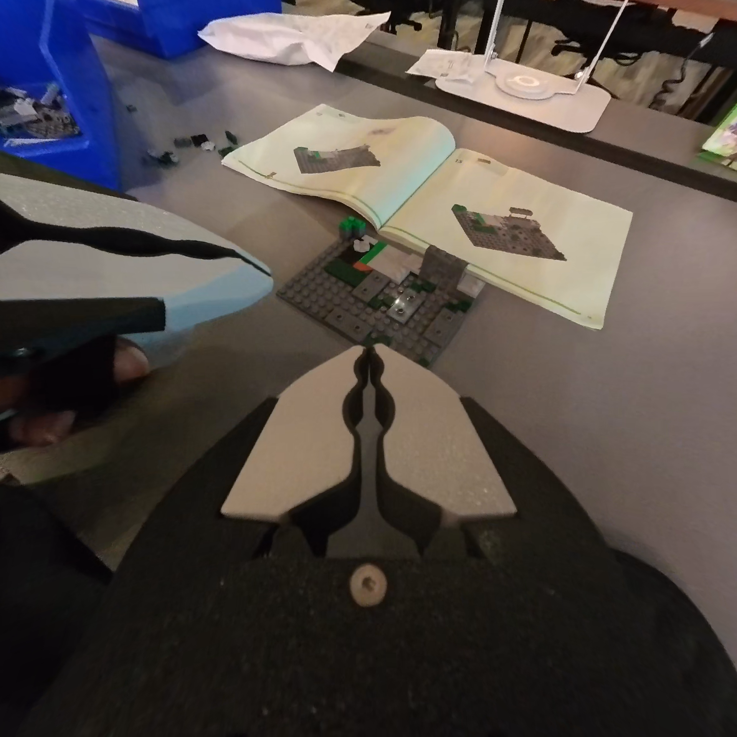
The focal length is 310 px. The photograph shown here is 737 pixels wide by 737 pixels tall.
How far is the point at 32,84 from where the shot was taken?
37.8cm

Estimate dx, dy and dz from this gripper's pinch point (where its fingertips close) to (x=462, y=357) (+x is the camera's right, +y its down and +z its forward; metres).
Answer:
(0.067, 0.000, 0.076)

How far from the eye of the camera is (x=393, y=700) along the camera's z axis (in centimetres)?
3.9

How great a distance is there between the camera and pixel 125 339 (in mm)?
117

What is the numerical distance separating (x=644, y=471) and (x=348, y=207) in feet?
1.009

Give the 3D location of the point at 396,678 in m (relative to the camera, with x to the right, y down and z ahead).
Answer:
(0.004, 0.041, 0.040)

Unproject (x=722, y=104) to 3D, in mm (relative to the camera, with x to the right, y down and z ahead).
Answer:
(1422, -1060, 1240)

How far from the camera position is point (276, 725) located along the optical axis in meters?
0.037

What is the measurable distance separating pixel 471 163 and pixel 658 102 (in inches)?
56.65

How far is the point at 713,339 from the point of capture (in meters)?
0.240

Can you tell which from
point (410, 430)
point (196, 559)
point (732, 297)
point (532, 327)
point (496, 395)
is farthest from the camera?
point (732, 297)

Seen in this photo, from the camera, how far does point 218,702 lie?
39 millimetres

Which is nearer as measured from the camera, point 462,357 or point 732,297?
point 462,357

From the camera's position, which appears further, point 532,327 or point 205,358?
point 532,327

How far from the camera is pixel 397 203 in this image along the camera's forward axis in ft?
0.962

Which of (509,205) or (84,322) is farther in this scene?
(509,205)

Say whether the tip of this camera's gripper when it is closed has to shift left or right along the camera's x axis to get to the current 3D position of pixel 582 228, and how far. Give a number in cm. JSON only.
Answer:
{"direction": "right", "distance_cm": 20.5}

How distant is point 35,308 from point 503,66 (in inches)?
26.37

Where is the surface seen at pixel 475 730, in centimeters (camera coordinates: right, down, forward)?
(1.3, 4.3, 3.7)

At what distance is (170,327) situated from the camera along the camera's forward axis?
0.114 metres

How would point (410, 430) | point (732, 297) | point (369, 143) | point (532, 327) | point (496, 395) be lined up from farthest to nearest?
point (369, 143) → point (732, 297) → point (532, 327) → point (496, 395) → point (410, 430)

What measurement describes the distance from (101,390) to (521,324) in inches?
9.95

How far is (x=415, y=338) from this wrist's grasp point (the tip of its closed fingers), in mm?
85

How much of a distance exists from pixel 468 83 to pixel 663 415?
50.4 cm

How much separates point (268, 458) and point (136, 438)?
156 mm

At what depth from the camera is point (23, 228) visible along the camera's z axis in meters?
0.100

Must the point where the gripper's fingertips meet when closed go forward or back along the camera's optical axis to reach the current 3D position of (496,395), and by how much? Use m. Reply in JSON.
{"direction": "forward", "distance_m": 0.063}
